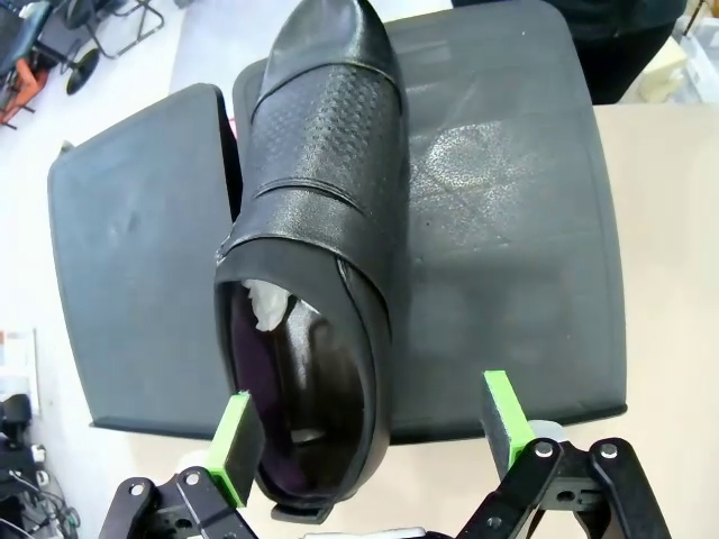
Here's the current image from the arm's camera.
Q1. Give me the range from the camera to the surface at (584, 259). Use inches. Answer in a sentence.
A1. The surface at (584, 259) lies at roughly 7.9 in from the camera.

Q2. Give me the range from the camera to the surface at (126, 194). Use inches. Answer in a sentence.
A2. The surface at (126, 194) lies at roughly 10.8 in from the camera.

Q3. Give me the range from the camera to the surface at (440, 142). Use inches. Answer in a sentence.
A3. The surface at (440, 142) lies at roughly 8.4 in from the camera.

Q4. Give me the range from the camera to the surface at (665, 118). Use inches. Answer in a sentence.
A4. The surface at (665, 118) lies at roughly 10.3 in from the camera.

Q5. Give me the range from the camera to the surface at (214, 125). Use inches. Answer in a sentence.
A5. The surface at (214, 125) lies at roughly 9.6 in from the camera.

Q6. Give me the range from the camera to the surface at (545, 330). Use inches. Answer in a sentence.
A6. The surface at (545, 330) lies at roughly 8.2 in from the camera.

